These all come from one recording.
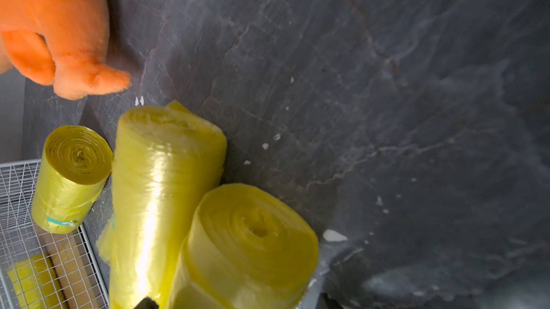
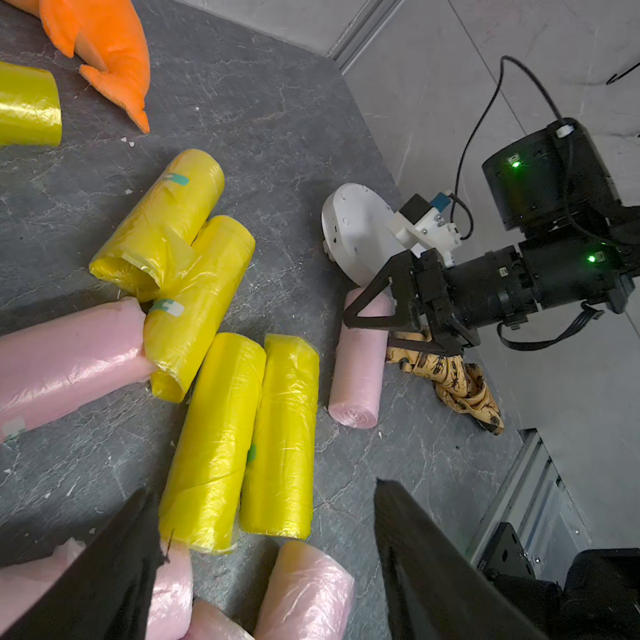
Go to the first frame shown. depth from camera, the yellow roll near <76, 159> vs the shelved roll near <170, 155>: farther
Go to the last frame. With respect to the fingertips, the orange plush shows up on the left side of the frame.
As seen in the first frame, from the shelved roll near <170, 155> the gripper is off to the right.
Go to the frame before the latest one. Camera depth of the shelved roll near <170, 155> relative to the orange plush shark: closer.
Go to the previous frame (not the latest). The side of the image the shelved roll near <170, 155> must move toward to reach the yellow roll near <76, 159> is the left.
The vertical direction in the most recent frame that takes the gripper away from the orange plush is down.
